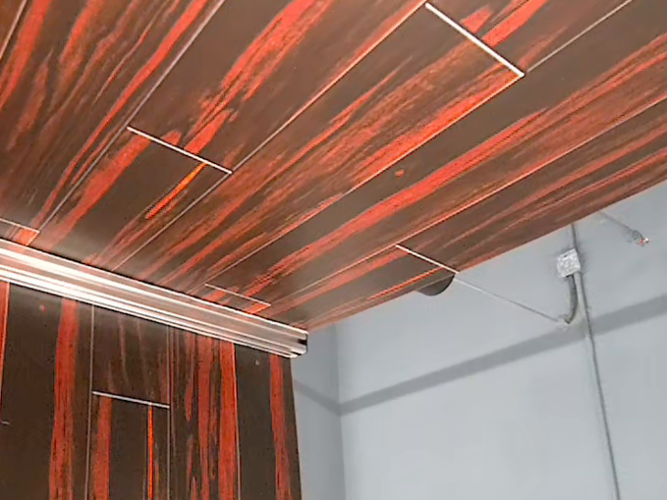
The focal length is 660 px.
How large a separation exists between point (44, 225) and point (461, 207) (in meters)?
0.439

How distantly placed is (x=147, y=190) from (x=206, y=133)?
0.352 ft

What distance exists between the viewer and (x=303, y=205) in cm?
70.4

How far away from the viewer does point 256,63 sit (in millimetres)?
531

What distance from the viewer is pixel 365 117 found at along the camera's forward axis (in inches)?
23.42

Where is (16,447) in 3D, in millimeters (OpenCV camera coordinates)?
(-356, 204, 672)

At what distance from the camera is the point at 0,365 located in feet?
2.287

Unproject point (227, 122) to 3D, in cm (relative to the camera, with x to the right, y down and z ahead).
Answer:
(-9.3, -9.7, 58.2)

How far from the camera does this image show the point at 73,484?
700 mm

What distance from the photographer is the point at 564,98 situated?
596mm

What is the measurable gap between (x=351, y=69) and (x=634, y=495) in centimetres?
252.6

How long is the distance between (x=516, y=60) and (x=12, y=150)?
0.424 metres

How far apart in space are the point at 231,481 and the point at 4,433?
12.40 inches

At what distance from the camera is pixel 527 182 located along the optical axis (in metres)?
0.692

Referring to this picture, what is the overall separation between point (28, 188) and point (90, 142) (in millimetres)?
106

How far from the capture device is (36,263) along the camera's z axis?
752 millimetres

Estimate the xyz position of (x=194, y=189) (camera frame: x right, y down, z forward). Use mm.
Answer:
(-140, -54, 663)

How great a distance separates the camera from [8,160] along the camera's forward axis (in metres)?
0.603
